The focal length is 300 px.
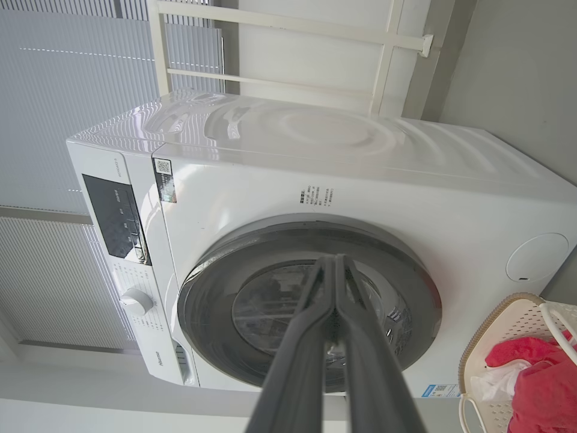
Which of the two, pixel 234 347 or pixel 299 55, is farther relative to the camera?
pixel 299 55

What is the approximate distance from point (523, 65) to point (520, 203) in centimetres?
50.2

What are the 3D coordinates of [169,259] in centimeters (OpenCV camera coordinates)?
(-20.5, 7.5, 53.0)

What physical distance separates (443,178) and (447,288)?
0.202m

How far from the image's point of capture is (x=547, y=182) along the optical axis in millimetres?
457

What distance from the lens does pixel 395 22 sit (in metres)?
1.130

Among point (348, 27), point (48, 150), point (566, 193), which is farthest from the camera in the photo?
point (48, 150)

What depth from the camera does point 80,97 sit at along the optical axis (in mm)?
1392

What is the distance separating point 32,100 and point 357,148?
4.934 ft

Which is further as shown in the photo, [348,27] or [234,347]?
[348,27]

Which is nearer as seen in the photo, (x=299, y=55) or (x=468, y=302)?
(x=468, y=302)

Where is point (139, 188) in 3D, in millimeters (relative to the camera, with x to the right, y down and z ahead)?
(-221, -41, 472)

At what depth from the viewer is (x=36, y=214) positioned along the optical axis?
1.609m

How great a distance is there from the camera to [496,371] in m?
0.505

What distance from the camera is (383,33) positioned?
3.841 ft

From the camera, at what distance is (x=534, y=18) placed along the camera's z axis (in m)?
0.650

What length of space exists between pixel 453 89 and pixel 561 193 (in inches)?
30.87

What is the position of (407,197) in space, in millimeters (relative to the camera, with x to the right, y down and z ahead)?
(176, -29, 426)

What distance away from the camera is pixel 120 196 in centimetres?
48.9

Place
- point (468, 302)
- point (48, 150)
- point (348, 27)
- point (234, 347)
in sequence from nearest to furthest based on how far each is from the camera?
point (468, 302), point (234, 347), point (348, 27), point (48, 150)

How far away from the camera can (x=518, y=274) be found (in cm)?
46.5

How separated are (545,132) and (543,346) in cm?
44.8

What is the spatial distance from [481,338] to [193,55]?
4.646 ft
